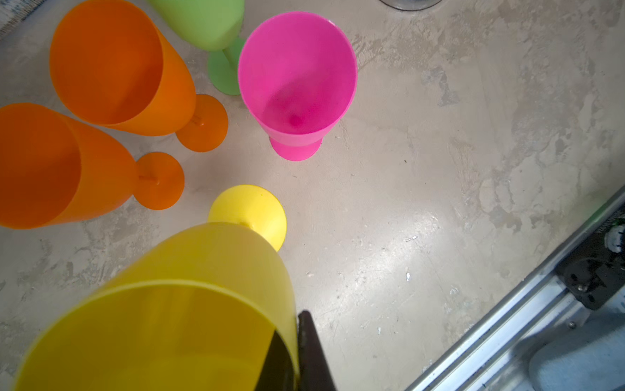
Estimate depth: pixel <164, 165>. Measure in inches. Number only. 12.4
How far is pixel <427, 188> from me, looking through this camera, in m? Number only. 0.347
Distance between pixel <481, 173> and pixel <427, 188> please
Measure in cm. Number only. 8.1
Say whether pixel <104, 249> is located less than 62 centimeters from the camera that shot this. yes
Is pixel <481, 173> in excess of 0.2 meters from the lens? yes
